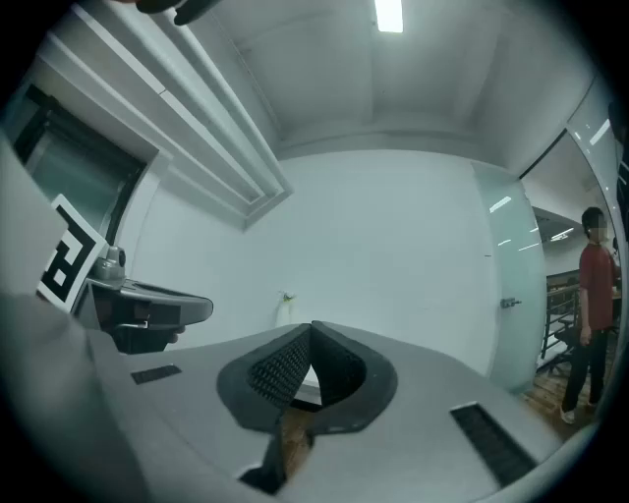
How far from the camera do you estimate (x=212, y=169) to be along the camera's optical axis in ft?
3.451

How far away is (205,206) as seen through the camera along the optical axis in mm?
1052

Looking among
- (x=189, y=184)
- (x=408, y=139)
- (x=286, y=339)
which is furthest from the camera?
(x=408, y=139)

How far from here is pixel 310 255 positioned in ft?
3.994

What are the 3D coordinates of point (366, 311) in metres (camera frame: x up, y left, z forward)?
(-0.458, -0.377, 1.001)

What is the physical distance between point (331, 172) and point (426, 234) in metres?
1.020

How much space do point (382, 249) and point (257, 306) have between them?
3.789 ft

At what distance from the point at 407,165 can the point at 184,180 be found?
1.920 m

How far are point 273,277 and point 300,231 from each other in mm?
467

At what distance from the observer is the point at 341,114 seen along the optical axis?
1569mm

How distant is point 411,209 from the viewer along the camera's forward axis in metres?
1.080

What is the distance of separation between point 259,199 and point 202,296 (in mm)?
1090

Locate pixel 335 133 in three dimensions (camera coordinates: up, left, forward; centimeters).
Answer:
(148.1, -27.2, 160.1)

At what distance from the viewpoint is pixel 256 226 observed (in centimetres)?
144.3

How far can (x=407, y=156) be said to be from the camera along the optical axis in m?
1.200

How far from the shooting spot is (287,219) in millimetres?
1359

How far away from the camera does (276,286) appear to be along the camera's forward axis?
1230mm

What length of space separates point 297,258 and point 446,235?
4.108 ft

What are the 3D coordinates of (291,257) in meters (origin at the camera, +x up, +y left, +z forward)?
(-0.075, 0.196, 1.256)

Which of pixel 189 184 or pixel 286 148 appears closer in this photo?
pixel 189 184

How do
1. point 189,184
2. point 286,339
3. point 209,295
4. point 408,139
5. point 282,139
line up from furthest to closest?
point 282,139 → point 408,139 → point 209,295 → point 189,184 → point 286,339

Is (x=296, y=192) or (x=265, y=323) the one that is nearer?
(x=265, y=323)

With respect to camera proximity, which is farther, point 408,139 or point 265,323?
point 408,139
